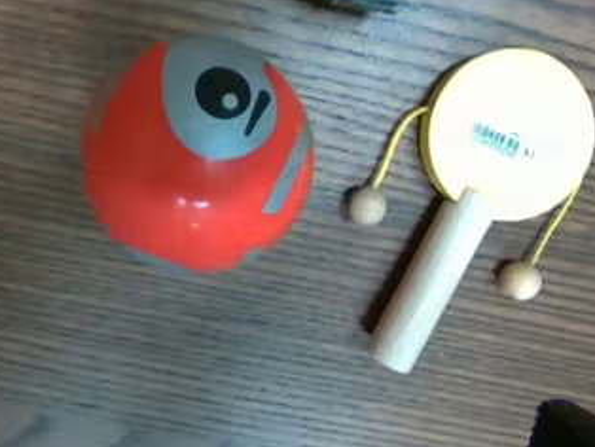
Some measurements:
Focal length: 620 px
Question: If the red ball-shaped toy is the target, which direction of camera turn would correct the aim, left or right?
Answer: left

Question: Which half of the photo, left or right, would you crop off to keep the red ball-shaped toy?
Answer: right

